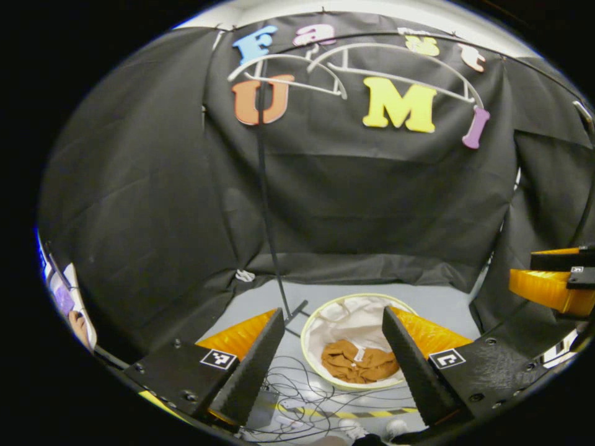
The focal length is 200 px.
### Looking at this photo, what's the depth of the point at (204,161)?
827mm

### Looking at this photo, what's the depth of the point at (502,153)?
516mm

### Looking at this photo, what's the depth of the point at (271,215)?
1025mm

